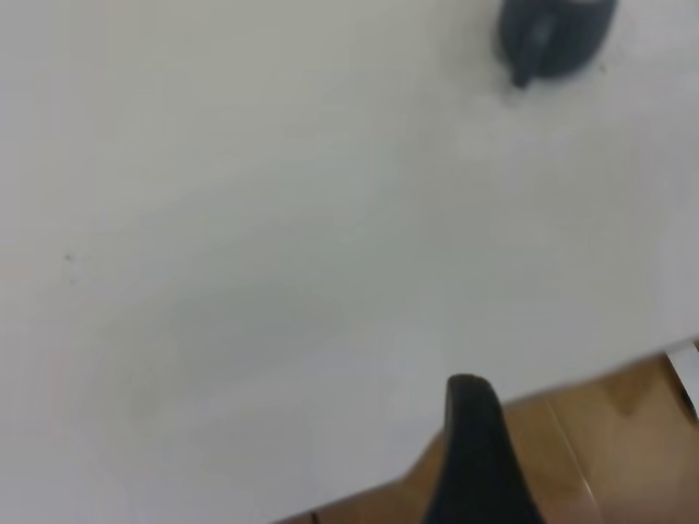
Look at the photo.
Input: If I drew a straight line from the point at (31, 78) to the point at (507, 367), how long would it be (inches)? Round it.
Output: about 18 in
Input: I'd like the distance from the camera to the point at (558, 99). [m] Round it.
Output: about 0.58 m
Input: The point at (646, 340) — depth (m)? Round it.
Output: about 0.50 m
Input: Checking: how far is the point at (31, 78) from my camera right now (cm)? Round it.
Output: about 58 cm
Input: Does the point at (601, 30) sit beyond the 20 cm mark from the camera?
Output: yes
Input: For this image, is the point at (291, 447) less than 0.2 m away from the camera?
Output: no
